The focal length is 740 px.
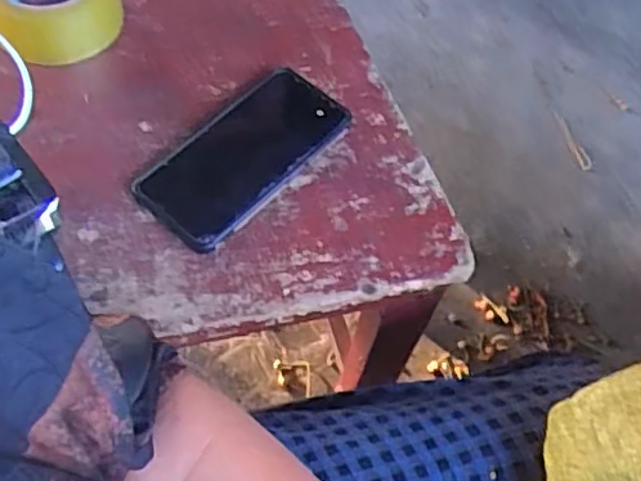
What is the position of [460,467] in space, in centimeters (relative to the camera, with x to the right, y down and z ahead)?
(8.5, 13.8, 45.1)

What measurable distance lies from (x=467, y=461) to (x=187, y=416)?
0.18m

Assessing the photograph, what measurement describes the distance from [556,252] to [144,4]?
81.2 cm

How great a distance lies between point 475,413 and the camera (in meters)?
0.48

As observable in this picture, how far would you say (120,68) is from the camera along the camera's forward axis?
62.6 centimetres

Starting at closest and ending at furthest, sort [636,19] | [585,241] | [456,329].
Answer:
[456,329], [585,241], [636,19]

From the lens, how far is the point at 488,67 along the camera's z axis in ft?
5.18

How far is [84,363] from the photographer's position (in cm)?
31.1

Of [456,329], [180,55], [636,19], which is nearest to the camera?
[180,55]

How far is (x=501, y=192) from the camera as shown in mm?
1340

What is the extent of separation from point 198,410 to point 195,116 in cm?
30.1

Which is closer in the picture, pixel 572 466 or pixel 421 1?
pixel 572 466

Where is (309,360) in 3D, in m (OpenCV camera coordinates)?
(-0.016, 0.172, 1.051)

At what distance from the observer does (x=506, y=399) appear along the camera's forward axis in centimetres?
48.6

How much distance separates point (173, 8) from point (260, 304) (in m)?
0.32

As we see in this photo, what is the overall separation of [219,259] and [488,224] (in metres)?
0.84

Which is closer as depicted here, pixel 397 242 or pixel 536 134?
pixel 397 242

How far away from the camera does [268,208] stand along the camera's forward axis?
556 mm

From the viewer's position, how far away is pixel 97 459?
321mm

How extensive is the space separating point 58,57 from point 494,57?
1201 millimetres

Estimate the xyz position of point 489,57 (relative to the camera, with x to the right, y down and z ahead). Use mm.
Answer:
(370, -401, 1623)

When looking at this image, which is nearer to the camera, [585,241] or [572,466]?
[572,466]

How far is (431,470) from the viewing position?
17.73 inches
